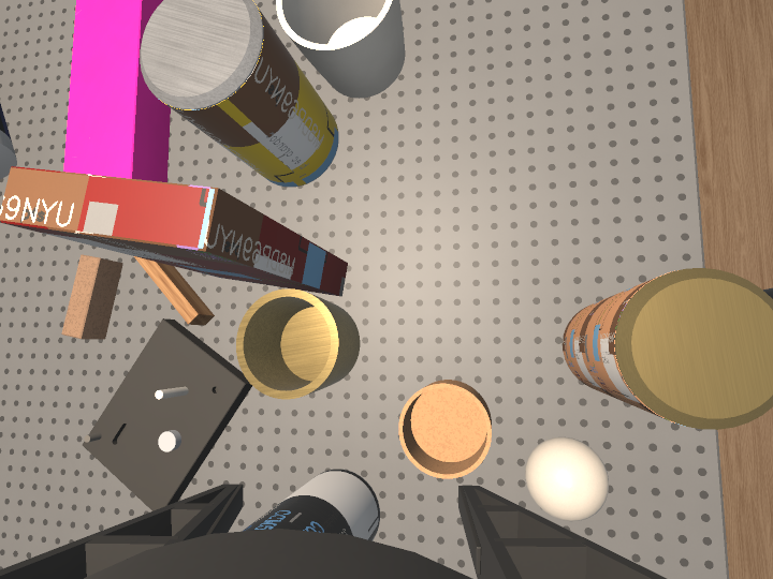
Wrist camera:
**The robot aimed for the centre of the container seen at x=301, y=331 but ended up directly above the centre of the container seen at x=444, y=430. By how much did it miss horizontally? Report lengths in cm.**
10

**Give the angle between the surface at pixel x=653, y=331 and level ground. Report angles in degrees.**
0

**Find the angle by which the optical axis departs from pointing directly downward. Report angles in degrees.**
14

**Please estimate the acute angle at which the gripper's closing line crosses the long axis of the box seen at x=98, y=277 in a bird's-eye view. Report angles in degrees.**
79

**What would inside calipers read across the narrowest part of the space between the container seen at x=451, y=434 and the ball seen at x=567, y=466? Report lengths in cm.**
2

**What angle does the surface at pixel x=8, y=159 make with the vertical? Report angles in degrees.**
1

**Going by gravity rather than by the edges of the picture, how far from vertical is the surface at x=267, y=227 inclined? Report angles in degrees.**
0

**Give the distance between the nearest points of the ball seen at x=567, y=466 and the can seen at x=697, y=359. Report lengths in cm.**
3

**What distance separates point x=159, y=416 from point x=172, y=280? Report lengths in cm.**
9

